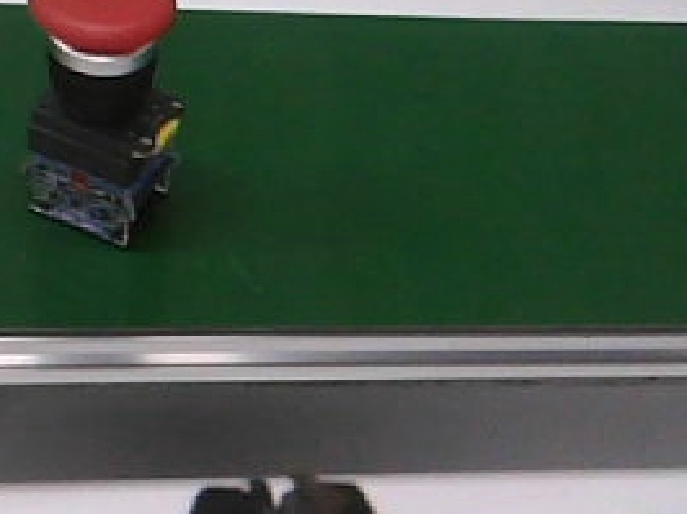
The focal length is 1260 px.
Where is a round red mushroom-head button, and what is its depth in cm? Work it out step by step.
Location: (104, 1)
Endpoints: (29, 2), (174, 2)
Apparent size = 174 − 29 = 145 px
Physical size ≈ 3.6 cm
Depth = focal length × physical size / apparent size = 1260 × 3.6 / 145 = 31.3 cm
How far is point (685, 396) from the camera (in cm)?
44.1
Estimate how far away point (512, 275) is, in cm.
37.4
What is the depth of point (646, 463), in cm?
42.0
